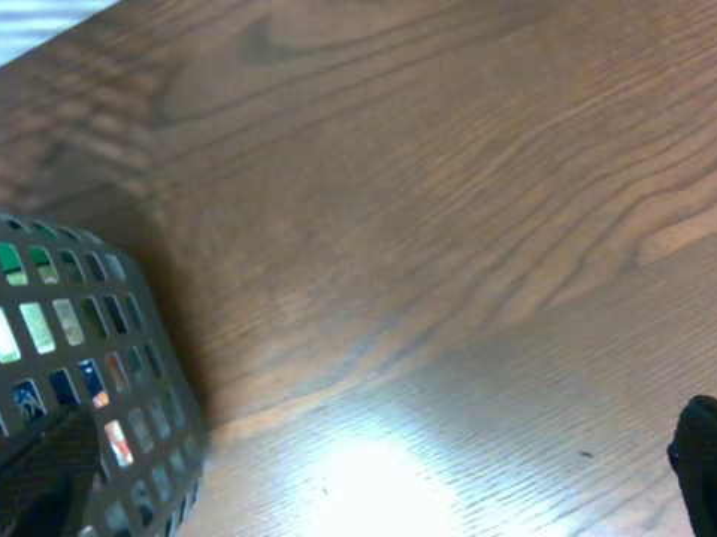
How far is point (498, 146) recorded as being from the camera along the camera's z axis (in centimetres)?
34.5

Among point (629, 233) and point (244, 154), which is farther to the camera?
point (244, 154)

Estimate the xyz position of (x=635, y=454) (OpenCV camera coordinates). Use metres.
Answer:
(0.202, 0.135, 0.339)

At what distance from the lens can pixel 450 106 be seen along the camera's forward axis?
350 mm

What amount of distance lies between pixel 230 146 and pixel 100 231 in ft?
0.415

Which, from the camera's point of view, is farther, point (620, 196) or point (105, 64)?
point (105, 64)

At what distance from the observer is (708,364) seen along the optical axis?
12.95 inches

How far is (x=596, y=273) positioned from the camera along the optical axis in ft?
1.110

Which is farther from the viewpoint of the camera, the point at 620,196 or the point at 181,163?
the point at 181,163

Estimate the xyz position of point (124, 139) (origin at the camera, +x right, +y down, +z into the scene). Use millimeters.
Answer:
(-183, -101, 389)

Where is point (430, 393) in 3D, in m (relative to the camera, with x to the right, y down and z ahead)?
(0.055, 0.093, 0.360)

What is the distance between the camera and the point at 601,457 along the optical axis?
0.343 meters

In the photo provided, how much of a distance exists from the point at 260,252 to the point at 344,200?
76 mm

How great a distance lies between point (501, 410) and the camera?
353mm

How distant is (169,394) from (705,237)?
392 mm

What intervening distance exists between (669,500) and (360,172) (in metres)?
0.330

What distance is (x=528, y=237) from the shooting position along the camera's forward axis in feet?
1.131

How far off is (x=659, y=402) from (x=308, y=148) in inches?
12.48

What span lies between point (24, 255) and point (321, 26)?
0.249m

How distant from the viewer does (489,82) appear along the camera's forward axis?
345 millimetres

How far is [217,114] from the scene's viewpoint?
1.236ft
